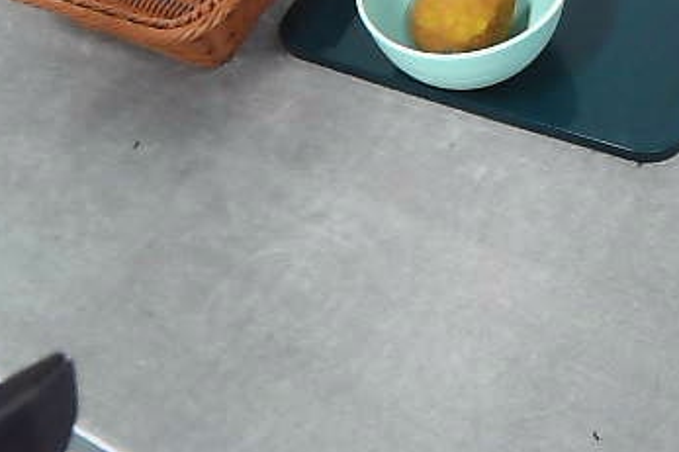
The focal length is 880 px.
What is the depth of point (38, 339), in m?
0.475
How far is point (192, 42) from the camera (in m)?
0.515
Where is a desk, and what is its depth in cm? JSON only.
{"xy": [541, 329], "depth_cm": 42.7}
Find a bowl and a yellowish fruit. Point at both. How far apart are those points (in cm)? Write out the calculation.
Bowl: pixel (404, 16), depth ≈ 52.5 cm
Yellowish fruit: pixel (464, 2), depth ≈ 49.3 cm
Difference across the image ≈ 3.4 cm
Depth difference = 52.5 − 49.3 = 3.2 cm
Total distance = √(difference across the image² + depth difference²) = √(3.4² + 3.2²) = 4.7 cm
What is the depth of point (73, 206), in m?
0.525
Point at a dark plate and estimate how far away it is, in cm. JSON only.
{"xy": [658, 36], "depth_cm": 51.5}
